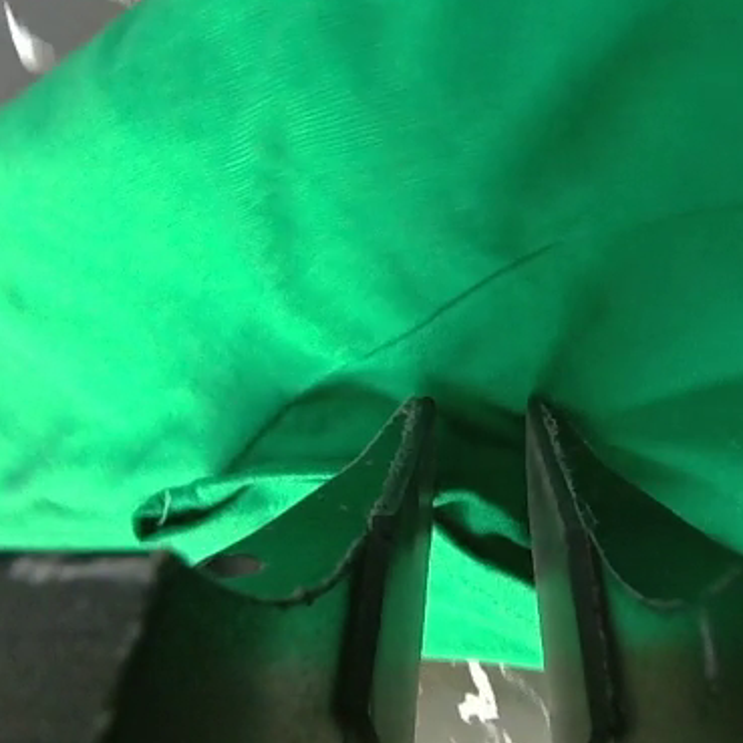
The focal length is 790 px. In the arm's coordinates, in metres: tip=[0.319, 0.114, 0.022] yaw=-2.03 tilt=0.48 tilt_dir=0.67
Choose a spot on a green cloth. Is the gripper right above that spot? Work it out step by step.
Green cloth: at (701, 135)
Where the gripper would land: (484, 409)
Error right in the image ≈ 0.032 m
Error up in the image ≈ 0.060 m
Image right, in the arm's axes = (cos(yaw), sin(yaw)) = (cos(-2.03), sin(-2.03)) = (-0.443, -0.896)
Image up, in the arm's axes = (-sin(yaw), cos(yaw)) = (0.896, -0.443)
Move = error right × image right + error up × image up = 0.032 × (-0.443, -0.896) + 0.060 × (0.896, -0.443) = (0.040, -0.055) m
New position = tip + move = (0.319, 0.114) + (0.040, -0.055) = (0.359, 0.059) m
Distance to move = √(0.040² + (-0.055)²) = 0.068 m
Lined up (within 0.02 m)? 0.068 ≥ 0.02, so no
